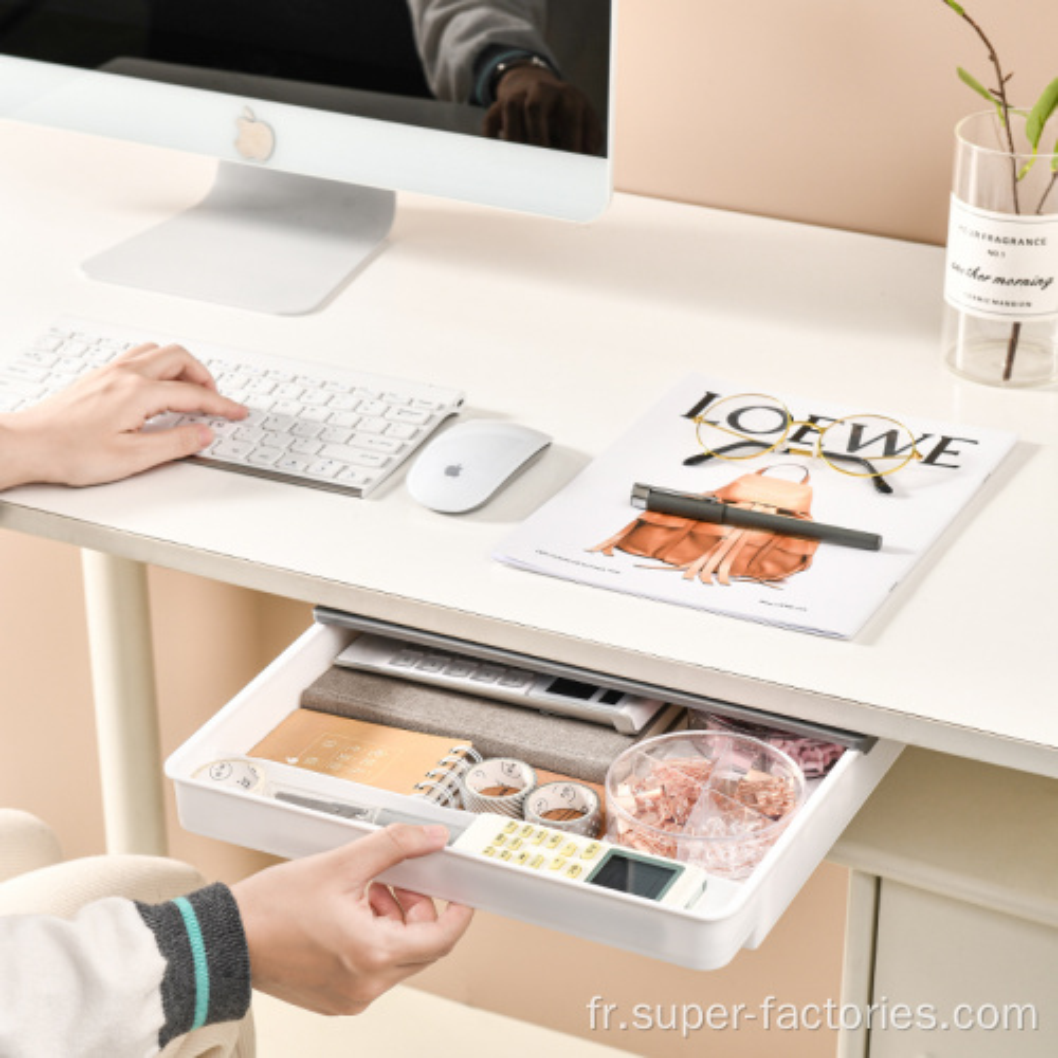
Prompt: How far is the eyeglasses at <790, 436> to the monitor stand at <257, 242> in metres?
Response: Going straight from the eyeglasses at <790, 436> to the monitor stand at <257, 242> covers 0.45 meters.

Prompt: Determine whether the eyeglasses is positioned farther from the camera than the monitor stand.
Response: No

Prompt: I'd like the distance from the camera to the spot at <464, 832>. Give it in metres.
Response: The depth of the spot at <464, 832> is 1.40 meters.

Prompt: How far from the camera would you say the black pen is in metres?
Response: The black pen appears at a camera distance of 1.55 meters.

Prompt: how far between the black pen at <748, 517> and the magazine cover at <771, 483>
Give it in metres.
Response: Taking depth into account, the black pen at <748, 517> and the magazine cover at <771, 483> are 0.05 meters apart.

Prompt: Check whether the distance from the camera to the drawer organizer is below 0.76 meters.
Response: No

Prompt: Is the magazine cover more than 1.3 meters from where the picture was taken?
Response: Yes

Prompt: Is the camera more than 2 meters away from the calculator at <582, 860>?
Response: No

